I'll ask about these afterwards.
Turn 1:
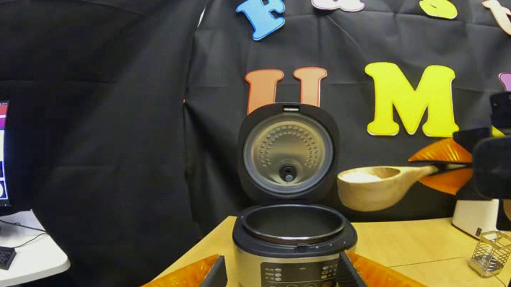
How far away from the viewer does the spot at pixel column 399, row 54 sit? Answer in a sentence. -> From where the picture was taken, the spot at pixel column 399, row 54 is about 24.2 in away.
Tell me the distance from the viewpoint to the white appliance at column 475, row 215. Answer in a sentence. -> By my estimate, the white appliance at column 475, row 215 is 15.0 in from the camera.
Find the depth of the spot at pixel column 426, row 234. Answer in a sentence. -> Along the camera's viewing axis, the spot at pixel column 426, row 234 is 19.2 in out.
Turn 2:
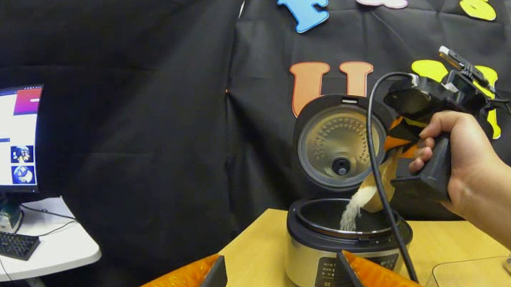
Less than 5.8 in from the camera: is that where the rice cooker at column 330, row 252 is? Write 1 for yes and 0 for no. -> 0
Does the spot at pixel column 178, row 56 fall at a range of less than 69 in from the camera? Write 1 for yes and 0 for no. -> 1
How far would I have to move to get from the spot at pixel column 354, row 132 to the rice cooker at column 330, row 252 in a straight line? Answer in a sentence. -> The real-world distance between the spot at pixel column 354, row 132 and the rice cooker at column 330, row 252 is approximately 11.0 in.
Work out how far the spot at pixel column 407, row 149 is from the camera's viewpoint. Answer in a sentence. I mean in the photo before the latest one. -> From the lens, the spot at pixel column 407, row 149 is about 24.0 in away.
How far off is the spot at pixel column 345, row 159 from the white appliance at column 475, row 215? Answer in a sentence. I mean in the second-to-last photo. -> A string stretched from the white appliance at column 475, row 215 to the spot at pixel column 345, row 159 would measure 18.9 in.
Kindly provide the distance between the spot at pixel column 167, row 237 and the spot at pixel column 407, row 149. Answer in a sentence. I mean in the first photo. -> Measured point to point, the spot at pixel column 167, row 237 and the spot at pixel column 407, row 149 are 38.5 in apart.
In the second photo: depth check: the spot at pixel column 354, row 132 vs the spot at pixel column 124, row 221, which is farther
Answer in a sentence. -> For the spot at pixel column 354, row 132 versus the spot at pixel column 124, row 221, the deeper object is the spot at pixel column 124, row 221.
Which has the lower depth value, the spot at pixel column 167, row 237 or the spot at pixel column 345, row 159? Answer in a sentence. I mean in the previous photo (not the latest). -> Checking the spot at pixel column 167, row 237 against the spot at pixel column 345, row 159, the one with less depth is the spot at pixel column 345, row 159.
